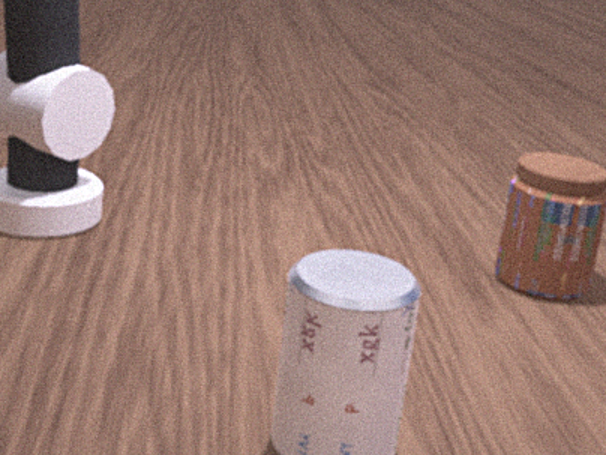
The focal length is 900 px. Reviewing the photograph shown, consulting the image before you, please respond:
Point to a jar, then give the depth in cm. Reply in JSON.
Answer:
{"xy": [552, 225], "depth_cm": 73.7}

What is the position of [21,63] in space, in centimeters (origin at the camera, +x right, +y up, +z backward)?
(-22.9, 13.4, -73.7)

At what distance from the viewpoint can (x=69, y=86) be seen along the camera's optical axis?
0.74 meters

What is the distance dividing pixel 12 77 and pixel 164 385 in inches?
12.36

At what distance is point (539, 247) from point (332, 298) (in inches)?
12.86

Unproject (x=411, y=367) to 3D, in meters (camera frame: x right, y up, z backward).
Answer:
(0.077, -0.097, -0.639)

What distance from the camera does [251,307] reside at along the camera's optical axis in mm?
699

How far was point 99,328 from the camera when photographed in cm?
64.6

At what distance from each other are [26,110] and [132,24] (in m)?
1.11

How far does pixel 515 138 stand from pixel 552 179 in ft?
1.83

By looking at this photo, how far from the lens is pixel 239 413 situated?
0.57 metres

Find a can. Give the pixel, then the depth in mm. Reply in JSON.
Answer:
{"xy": [344, 364], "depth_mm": 484}

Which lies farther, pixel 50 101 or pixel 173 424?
pixel 50 101

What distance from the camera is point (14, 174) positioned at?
778mm

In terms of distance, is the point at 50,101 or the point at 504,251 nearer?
the point at 50,101

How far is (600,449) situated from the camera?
1.861 feet

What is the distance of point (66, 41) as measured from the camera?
0.74m

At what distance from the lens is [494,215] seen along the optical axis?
0.95 m
